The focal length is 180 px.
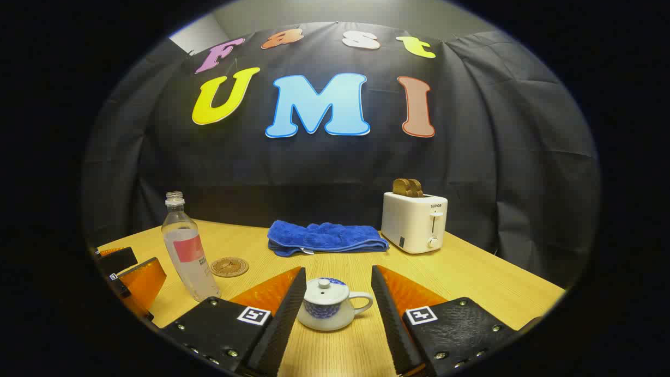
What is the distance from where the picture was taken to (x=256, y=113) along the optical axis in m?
0.589

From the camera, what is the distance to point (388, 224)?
0.528 meters

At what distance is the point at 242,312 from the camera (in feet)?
0.189

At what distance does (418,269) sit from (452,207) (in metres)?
0.462

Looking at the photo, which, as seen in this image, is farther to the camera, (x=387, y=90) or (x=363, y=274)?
(x=387, y=90)

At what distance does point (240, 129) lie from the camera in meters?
0.593

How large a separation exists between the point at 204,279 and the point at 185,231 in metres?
0.081

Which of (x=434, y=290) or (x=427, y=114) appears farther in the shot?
(x=427, y=114)

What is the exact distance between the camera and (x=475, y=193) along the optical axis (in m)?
0.589

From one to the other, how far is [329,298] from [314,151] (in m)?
0.531

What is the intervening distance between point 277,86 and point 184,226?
0.667m

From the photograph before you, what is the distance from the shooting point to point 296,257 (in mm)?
383

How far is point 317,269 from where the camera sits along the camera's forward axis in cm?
32.7

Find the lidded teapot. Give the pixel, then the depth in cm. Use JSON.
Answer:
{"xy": [330, 303], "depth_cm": 14.3}

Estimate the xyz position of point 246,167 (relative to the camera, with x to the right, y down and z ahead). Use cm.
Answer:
(-32.5, -9.6, 60.8)

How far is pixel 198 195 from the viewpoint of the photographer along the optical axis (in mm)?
628

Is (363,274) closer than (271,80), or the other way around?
(363,274)

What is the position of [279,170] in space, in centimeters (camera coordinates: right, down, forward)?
(-19.1, -7.6, 60.8)

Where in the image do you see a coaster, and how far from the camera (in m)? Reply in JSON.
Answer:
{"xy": [229, 266], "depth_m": 0.294}
